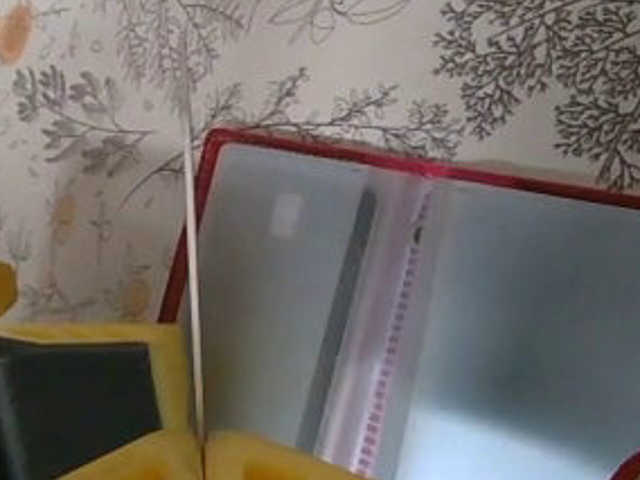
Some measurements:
Please determine how far apart point 553,210 and point 370,152 are. Report lengths in cm. Reply in plain English.
Answer:
Close to 5.1 cm.
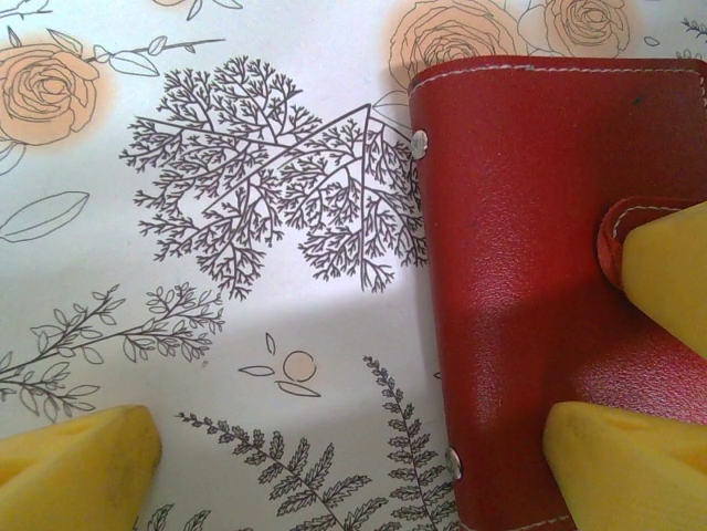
Please determine how far apart point 453,20 and point 154,33 are. Report lengths in cm. Reply in plain English.
Answer:
Close to 7.9 cm.
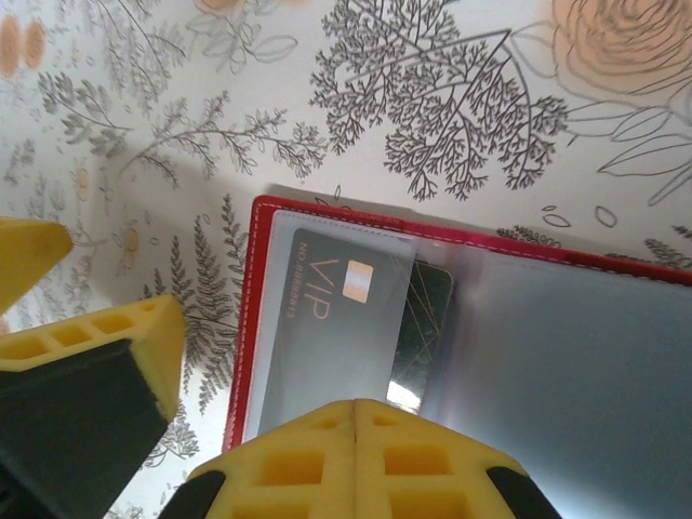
Please determine how far apart point 325,416 and point 178,424 are. Report lengths in cm. Reply in plain English.
Answer:
Close to 13.5 cm.
